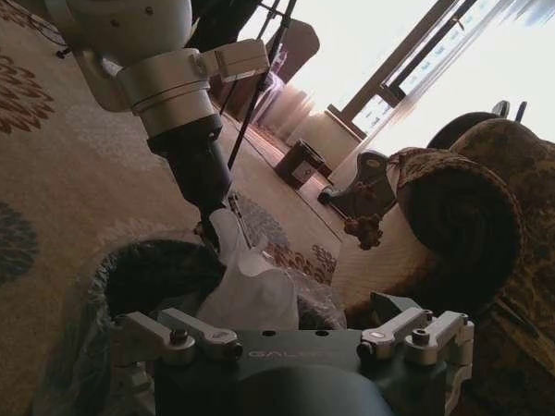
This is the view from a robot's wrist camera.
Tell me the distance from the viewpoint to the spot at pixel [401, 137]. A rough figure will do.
320 centimeters

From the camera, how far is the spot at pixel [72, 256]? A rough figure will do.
72 centimeters

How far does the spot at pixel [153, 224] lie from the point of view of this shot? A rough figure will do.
100 centimeters

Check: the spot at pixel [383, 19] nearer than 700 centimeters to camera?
Yes

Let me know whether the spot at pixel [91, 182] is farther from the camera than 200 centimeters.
No

